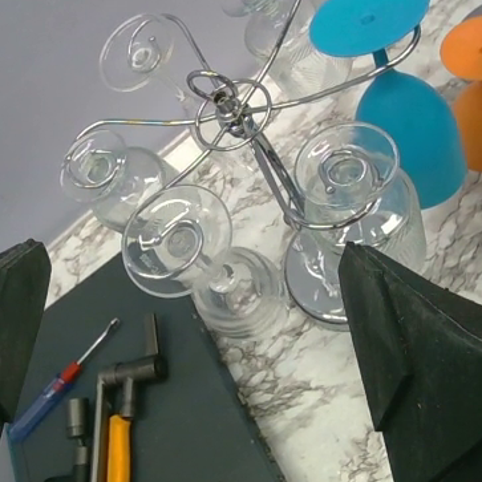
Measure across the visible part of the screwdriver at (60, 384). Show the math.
Real size ~ 19.6 cm
Edge pixels: (11, 440), (118, 320)
Size in pixels = sqrt((118 - 11)**2 + (440 - 320)**2) = 161 px
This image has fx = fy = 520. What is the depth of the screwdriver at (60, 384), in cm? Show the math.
Depth = focal length * real size / size in pixels = 520 * 19.6 / 161 = 63.3 cm
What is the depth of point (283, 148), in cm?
72.9
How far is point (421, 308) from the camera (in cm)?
9.3
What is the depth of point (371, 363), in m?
0.12
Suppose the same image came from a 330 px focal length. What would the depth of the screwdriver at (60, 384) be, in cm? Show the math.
Depth = focal length * real size / size in pixels = 330 * 19.6 / 161 = 40.2 cm
